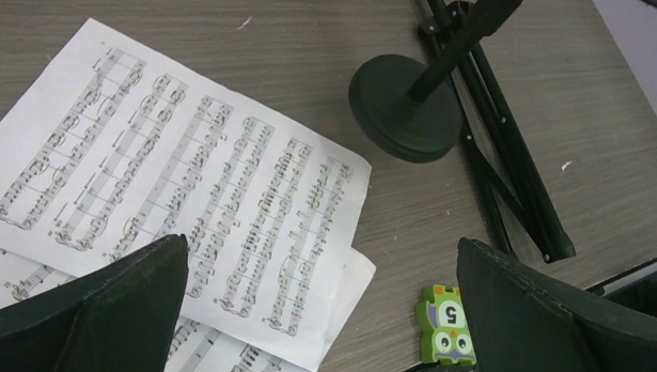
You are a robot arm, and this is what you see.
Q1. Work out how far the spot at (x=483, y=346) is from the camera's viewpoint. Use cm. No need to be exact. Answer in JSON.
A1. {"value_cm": 12}

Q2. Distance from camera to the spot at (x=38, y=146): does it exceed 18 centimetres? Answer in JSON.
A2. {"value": true}

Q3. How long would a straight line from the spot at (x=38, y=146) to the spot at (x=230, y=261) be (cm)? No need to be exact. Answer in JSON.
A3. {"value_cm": 17}

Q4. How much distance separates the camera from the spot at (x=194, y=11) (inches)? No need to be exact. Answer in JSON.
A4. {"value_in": 18}

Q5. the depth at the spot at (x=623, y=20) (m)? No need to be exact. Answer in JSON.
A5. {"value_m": 0.79}

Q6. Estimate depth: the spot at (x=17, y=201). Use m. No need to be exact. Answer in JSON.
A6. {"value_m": 0.33}

